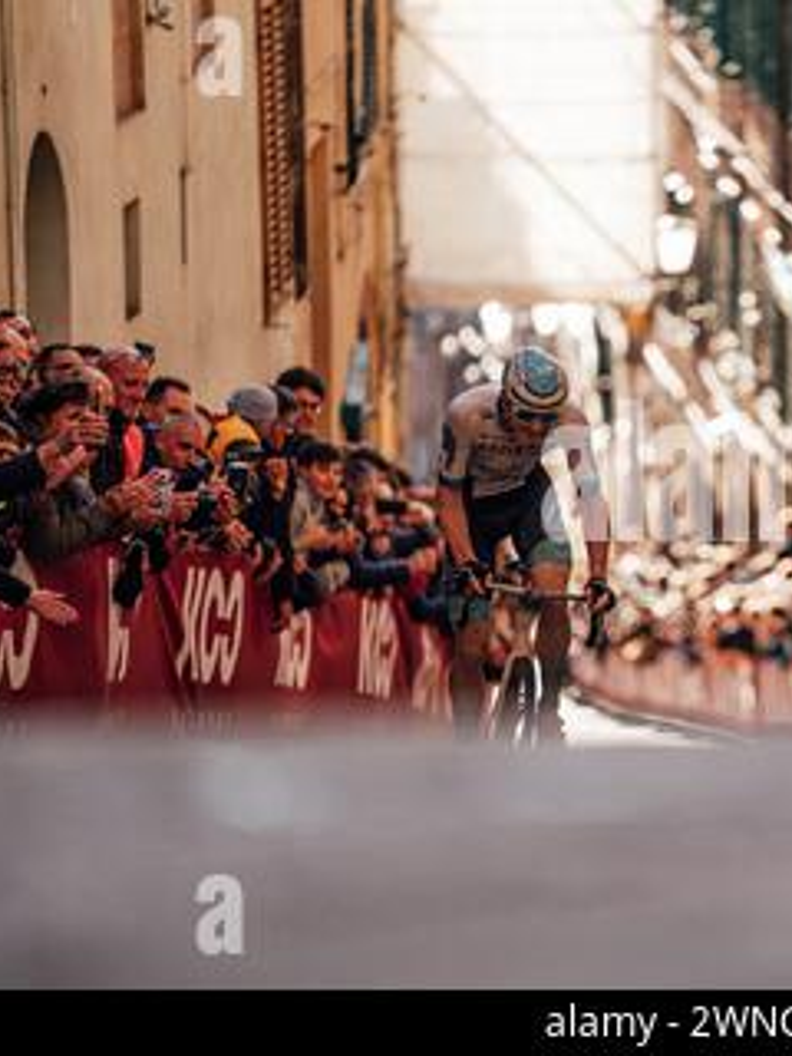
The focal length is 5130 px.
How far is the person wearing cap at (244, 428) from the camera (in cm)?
1518.0
